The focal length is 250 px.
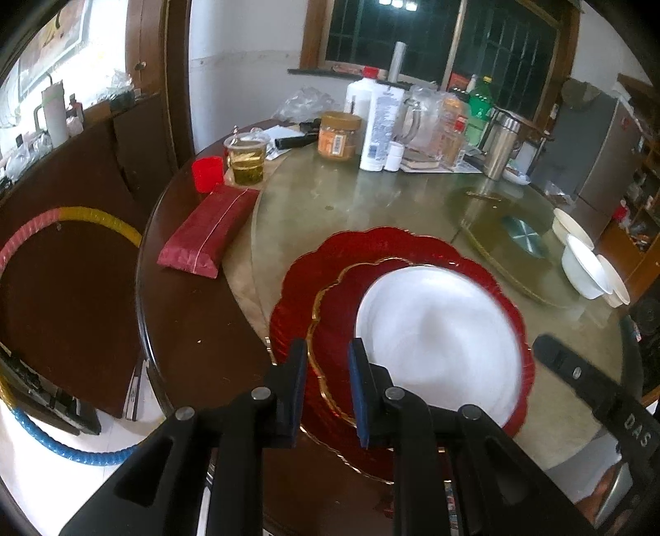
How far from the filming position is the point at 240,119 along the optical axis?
1382 millimetres

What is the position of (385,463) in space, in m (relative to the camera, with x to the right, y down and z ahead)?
(0.028, 0.090, 0.098)

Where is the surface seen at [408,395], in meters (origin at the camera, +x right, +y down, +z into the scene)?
(0.027, 0.039, 0.075)

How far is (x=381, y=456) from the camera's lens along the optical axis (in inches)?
3.94

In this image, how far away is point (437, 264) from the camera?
20.5 cm

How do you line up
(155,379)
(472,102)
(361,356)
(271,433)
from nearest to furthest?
(271,433), (361,356), (155,379), (472,102)

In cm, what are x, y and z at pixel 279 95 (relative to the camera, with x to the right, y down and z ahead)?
(-29.9, -114.0, 126.2)

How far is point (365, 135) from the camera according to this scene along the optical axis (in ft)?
1.20

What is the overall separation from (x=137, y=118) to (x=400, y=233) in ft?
4.20

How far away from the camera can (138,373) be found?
2.514 ft

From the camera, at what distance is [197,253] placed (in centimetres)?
25.2

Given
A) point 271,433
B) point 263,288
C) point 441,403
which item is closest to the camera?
point 271,433

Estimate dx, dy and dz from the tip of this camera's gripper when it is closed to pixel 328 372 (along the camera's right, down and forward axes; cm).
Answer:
(0.1, 2.0, 1.1)

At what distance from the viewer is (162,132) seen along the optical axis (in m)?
0.99

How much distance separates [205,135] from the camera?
1445mm

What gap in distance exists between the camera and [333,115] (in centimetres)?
36.9

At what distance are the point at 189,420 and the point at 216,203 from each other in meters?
0.31

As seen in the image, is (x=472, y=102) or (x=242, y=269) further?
(x=472, y=102)

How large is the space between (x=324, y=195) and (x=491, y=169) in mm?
492

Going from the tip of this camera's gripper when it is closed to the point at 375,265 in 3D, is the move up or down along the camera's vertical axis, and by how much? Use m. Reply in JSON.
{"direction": "up", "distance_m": 0.045}

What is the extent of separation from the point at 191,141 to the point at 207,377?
1660mm

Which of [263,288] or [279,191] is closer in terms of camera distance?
[263,288]

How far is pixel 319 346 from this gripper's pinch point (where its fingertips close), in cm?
2.3

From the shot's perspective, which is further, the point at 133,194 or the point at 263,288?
the point at 133,194

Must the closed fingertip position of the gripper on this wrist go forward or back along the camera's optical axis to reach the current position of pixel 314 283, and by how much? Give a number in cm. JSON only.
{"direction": "forward", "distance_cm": 4.5}

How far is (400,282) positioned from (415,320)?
2.5 cm

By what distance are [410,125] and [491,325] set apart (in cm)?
45.1
